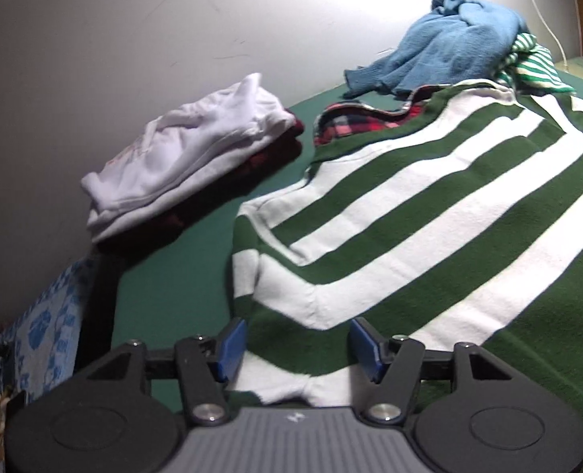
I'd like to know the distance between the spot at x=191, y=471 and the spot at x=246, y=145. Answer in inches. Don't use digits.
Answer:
Twelve inches.
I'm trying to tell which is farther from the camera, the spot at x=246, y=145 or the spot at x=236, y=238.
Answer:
The spot at x=246, y=145.
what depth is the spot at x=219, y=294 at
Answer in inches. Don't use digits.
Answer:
Nine inches.
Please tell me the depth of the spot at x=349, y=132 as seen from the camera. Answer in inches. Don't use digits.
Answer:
Eleven inches.
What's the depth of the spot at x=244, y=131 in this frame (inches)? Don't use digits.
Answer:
Twelve inches.
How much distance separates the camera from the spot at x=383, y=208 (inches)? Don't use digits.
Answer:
Nine inches.
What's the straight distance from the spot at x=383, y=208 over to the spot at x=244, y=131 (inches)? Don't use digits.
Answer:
Seven inches.
